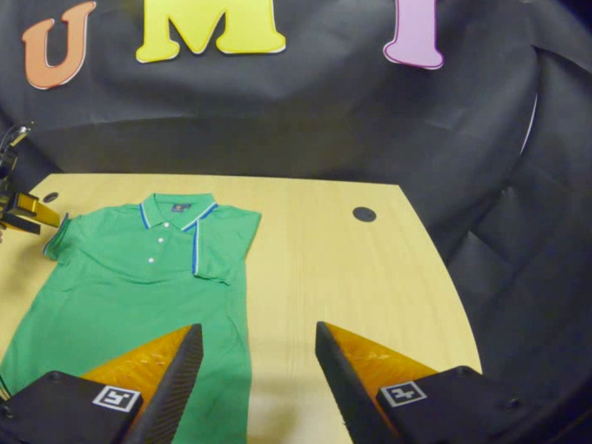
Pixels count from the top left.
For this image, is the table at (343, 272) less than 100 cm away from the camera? Yes
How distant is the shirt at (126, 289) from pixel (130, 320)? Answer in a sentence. The straight-line distance between pixel (130, 320) and the shirt at (126, 289) is 7.0 cm.
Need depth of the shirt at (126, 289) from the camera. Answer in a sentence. The z-distance from the camera to the shirt at (126, 289) is 36.0 cm.
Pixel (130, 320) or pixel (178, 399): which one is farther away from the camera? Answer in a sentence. In this photo, of pixel (130, 320) and pixel (178, 399), the more distant one is pixel (130, 320).
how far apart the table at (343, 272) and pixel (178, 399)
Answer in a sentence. The table at (343, 272) and pixel (178, 399) sit about 39.5 cm from each other.
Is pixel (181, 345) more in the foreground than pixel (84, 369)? Yes
